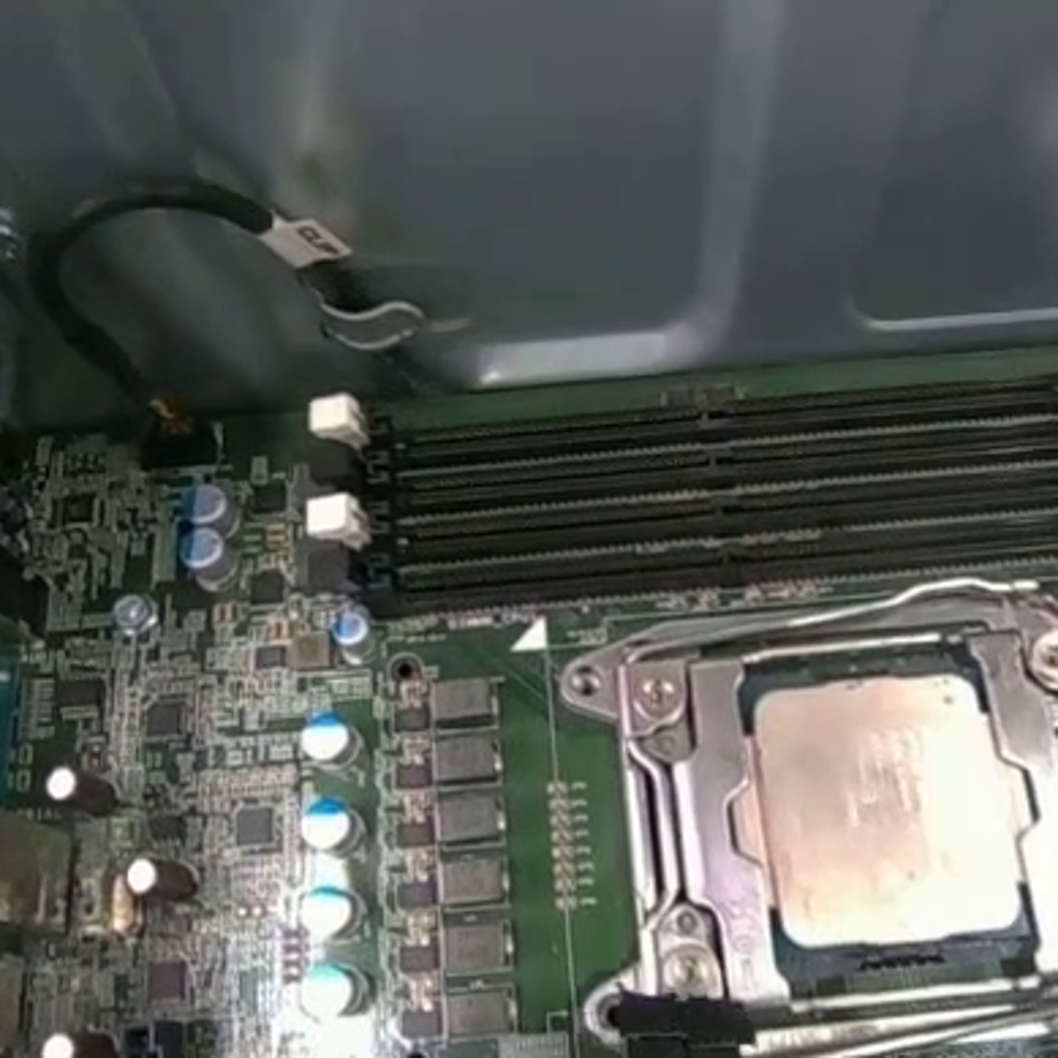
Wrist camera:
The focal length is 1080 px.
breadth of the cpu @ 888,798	1.7in
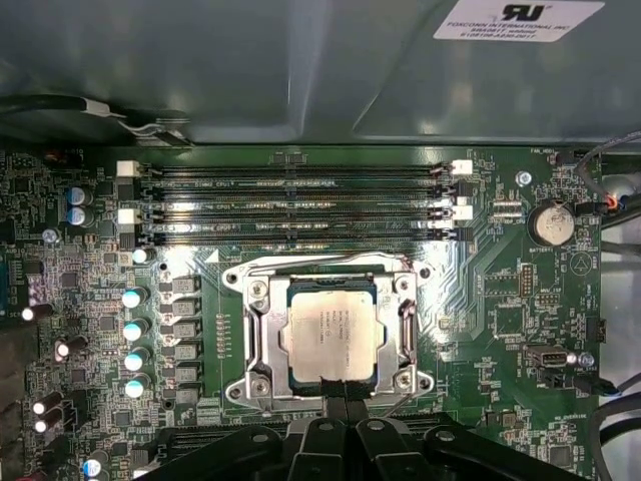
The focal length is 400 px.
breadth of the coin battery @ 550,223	0.9in
